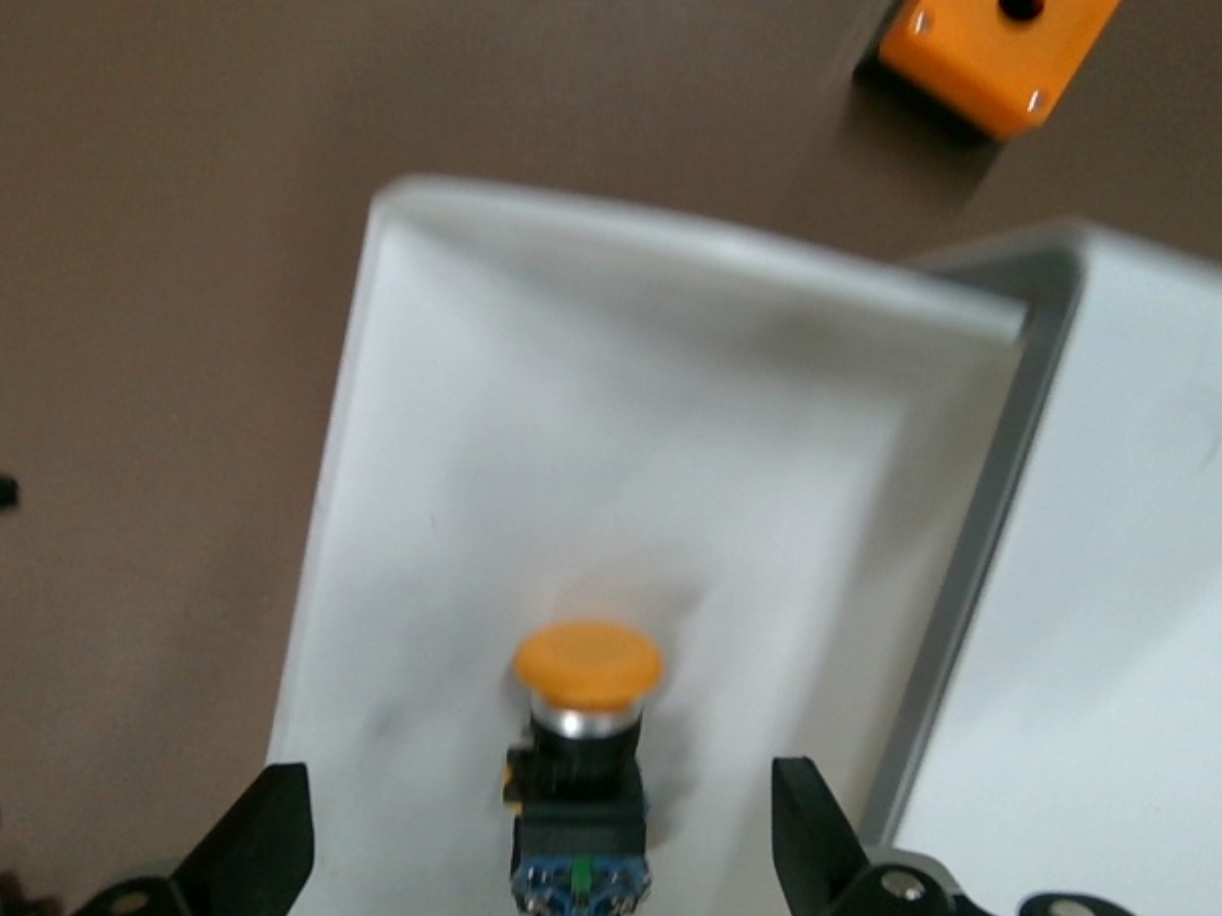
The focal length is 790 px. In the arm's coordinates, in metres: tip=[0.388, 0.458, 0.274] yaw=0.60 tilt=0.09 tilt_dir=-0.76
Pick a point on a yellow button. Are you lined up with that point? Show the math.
Yellow button: pixel (596, 667)
Spot straight below the gripper: (550, 650)
Gap right in the image ≈ 0.014 m
Gap up in the image ≈ -0.005 m
Image right, in the arm's axes = (cos(yaw), sin(yaw)) = (cos(0.60), sin(0.60)) = (0.825, 0.565)
Image up, in the arm's axes = (-sin(yaw), cos(yaw)) = (-0.565, 0.825)
Move = gap right × image right + gap up × image up = 0.014 × (0.825, 0.565) + (-0.005) × (-0.565, 0.825) = (0.014, 0.004) m
Goal = tip + move = (0.388, 0.458) + (0.014, 0.004) = (0.402, 0.462) m
Length of the move = √(0.014² + 0.004²) = 0.015 m
Lined up (within 0.02 m)? 0.015 < 0.02, so yes
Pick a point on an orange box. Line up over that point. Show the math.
Orange box: pixel (998, 65)
Spot straight below the gripper: (550, 650)
Gap right in the image ≈ 0.198 m
Gap up in the image ≈ 0.200 m
Image right, in the arm's axes = (cos(yaw), sin(yaw)) = (cos(0.60), sin(0.60)) = (0.825, 0.565)
Image up, in the arm's axes = (-sin(yaw), cos(yaw)) = (-0.565, 0.825)
Move = gap right × image right + gap up × image up = 0.198 × (0.825, 0.565) + 0.200 × (-0.565, 0.825) = (0.050, 0.277) m
Goal = tip + move = (0.388, 0.458) + (0.050, 0.277) = (0.438, 0.735) m
Length of the move = √(0.050² + 0.277²) = 0.281 m
Lined up already (within 0.02 m)? 0.281 ≥ 0.02, so no
